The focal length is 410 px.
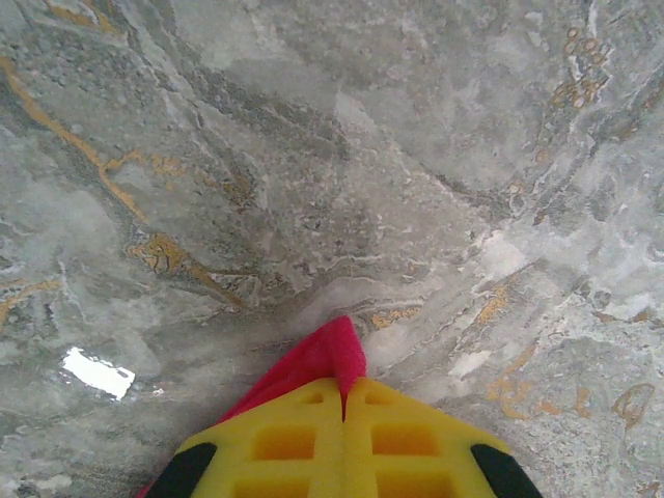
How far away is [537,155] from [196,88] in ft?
0.253

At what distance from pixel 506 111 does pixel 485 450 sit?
70mm

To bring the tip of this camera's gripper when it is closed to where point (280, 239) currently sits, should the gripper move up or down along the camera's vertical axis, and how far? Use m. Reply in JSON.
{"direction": "up", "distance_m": 0.037}

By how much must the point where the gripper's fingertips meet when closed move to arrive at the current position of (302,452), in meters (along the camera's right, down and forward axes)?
(-0.007, 0.001, -0.021)

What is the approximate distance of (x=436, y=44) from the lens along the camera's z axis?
8.4cm

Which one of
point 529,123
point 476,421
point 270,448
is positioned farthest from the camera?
point 476,421

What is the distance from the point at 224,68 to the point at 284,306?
0.053 meters

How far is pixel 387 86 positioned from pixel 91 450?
0.363ft

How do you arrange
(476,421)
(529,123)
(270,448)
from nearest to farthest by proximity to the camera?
(270,448)
(529,123)
(476,421)

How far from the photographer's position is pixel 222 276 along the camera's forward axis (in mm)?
92

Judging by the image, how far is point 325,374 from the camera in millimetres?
95

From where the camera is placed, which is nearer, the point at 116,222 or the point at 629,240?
the point at 116,222

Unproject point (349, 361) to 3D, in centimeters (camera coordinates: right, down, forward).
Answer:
(0.3, 2.5, 9.1)

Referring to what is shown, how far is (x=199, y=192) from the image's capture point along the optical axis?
0.085m

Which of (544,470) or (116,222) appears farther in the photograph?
(544,470)

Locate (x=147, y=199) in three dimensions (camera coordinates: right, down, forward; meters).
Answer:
(-0.039, -0.010, 0.084)

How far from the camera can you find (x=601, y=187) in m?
0.101

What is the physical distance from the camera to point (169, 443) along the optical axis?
10.2cm

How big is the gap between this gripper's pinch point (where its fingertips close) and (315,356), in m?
0.012

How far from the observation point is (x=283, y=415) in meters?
0.073

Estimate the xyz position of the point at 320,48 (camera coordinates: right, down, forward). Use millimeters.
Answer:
(-3, -40, 81)

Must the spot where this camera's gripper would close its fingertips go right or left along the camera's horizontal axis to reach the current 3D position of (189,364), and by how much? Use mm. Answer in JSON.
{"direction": "left", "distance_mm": 36}

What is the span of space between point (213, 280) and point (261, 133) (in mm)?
34

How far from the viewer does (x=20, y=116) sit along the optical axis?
7.6 centimetres

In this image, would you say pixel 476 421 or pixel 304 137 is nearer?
pixel 304 137

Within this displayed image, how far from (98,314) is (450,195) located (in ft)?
0.276

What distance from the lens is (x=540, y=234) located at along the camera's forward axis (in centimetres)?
10.2
